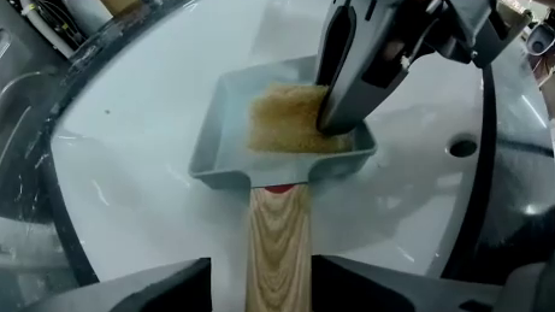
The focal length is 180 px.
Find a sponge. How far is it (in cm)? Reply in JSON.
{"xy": [282, 117], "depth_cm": 13.8}
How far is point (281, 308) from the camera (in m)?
0.07
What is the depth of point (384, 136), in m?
0.17
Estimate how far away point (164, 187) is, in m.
0.17
